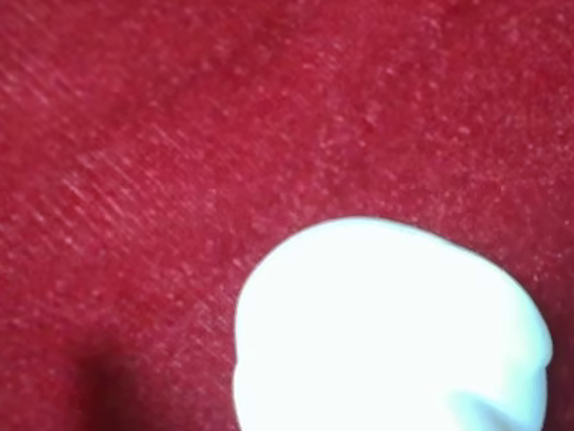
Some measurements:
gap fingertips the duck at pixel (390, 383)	0.7 cm
